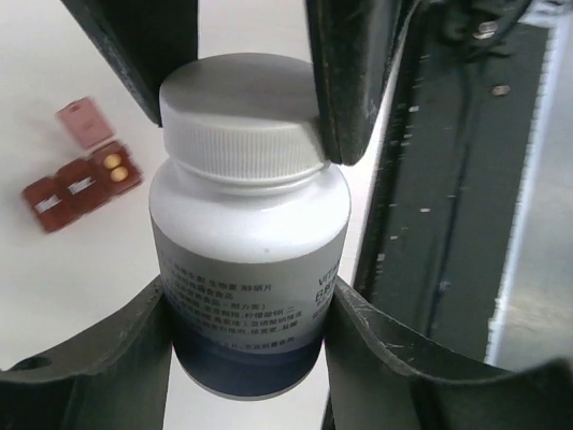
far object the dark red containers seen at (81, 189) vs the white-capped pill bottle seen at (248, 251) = dark red containers
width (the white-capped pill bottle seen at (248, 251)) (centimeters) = 4.7
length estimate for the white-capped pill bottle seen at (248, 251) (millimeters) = 96
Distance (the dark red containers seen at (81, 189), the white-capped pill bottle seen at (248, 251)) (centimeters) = 26.7
